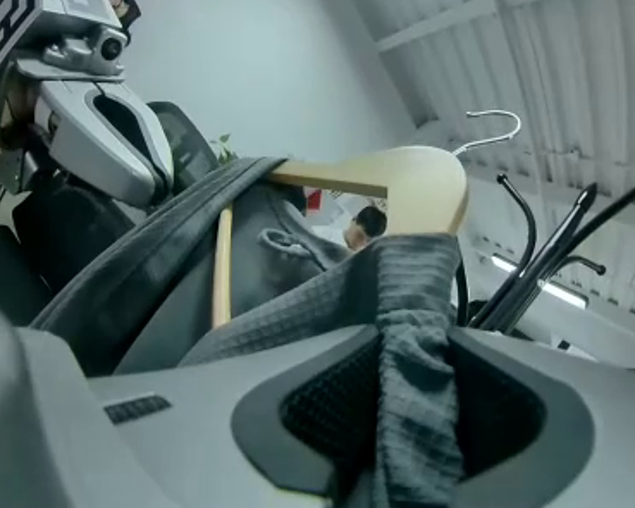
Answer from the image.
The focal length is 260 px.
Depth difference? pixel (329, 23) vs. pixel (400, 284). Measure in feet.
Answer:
5.3ft
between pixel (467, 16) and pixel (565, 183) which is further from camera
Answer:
pixel (565, 183)
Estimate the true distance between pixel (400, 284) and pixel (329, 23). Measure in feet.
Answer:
8.2ft
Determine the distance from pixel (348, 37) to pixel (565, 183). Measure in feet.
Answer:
7.3ft
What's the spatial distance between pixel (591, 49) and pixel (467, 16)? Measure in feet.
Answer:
2.4ft
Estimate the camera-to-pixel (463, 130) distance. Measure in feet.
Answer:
6.3ft
